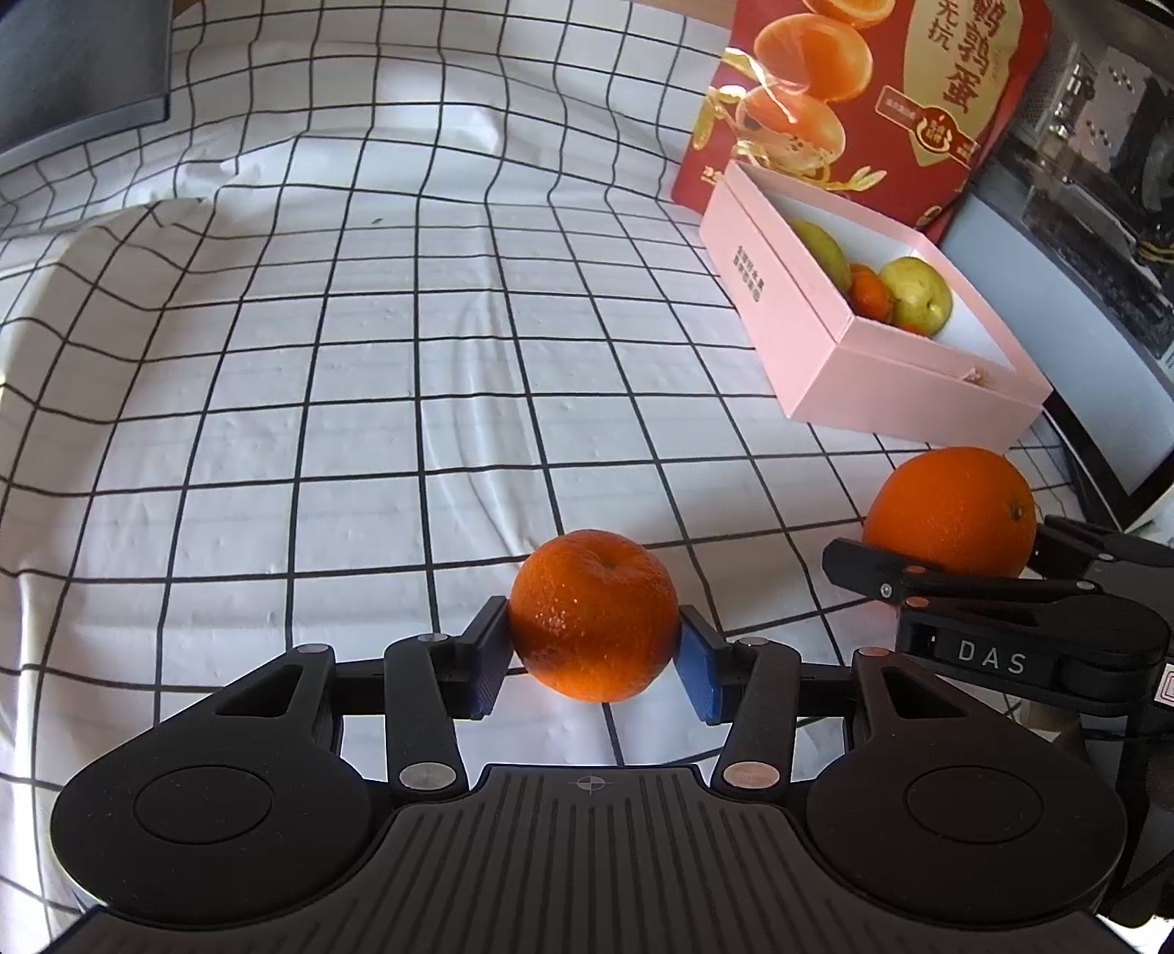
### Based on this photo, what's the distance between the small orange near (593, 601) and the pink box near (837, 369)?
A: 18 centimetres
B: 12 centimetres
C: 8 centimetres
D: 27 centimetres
A

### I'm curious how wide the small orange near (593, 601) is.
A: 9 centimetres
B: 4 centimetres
B

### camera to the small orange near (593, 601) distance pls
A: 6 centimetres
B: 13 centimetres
B

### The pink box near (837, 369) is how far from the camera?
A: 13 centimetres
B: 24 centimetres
B

